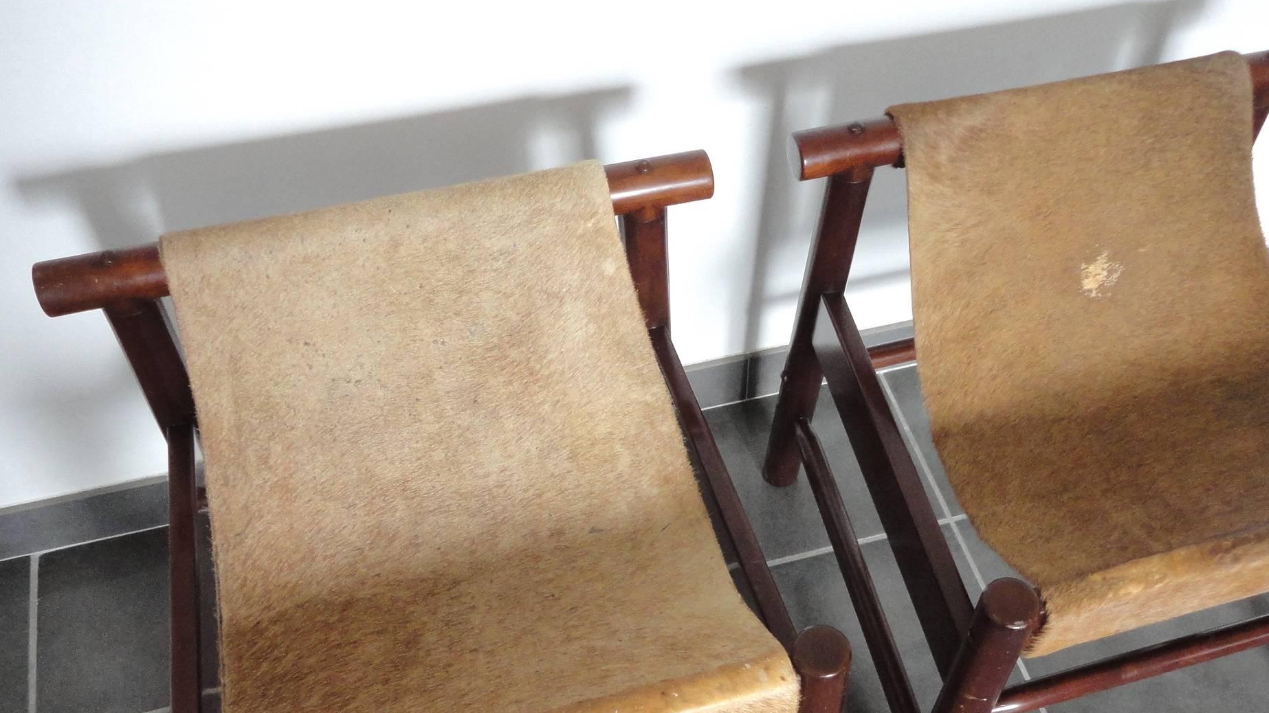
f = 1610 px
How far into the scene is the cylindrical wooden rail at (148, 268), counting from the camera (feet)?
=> 4.6
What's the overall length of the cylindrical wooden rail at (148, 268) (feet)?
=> 2.0
